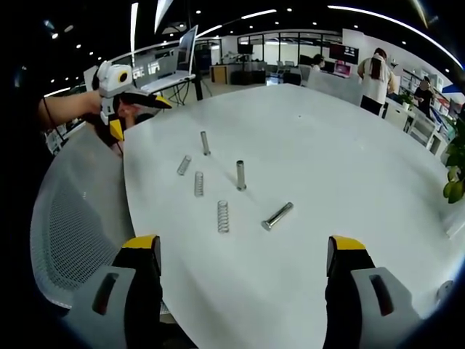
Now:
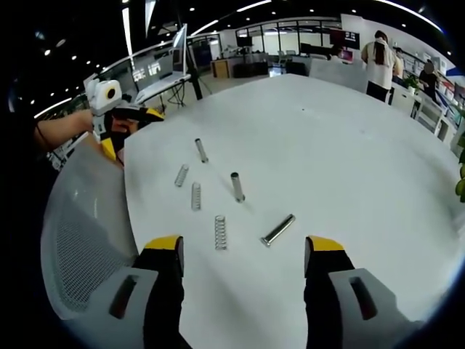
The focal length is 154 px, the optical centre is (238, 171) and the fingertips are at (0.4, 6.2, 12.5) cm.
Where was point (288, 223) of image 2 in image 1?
[287, 210]
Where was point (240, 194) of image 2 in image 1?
[242, 183]
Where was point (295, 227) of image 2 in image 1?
[293, 214]
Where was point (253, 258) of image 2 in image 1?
[255, 240]
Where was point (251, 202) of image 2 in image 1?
[251, 191]
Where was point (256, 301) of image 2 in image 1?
[258, 282]
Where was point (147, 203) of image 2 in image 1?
[148, 190]
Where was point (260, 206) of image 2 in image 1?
[260, 194]
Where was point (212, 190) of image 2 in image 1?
[214, 179]
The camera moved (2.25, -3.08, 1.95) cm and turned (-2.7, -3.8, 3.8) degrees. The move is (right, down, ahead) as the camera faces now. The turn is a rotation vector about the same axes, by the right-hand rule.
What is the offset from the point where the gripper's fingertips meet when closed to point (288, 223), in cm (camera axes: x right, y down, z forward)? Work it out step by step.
Match in image 1: (287, 210)
Lens distortion: too large to triangulate
Depth ≈ 20.7 cm
Right of the camera ≈ 7.1 cm
Down from the camera ≈ 7.5 cm
From the fingertips = (right, down, depth) - fingertips = (7.1, 7.5, 20.7) - (0.4, 6.2, 12.5) = (6.7, 1.3, 8.2) cm
Would the fingertips close on that exact spot? no
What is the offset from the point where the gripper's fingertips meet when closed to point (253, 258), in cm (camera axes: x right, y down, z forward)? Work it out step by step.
Match in image 1: (255, 240)
Lens distortion: too large to triangulate
Depth ≈ 18.1 cm
Right of the camera ≈ 2.0 cm
Down from the camera ≈ 11.5 cm
From the fingertips = (right, down, depth) - fingertips = (2.0, 11.5, 18.1) - (0.4, 6.2, 12.5) = (1.6, 5.3, 5.6) cm
Would the fingertips close on that exact spot? no
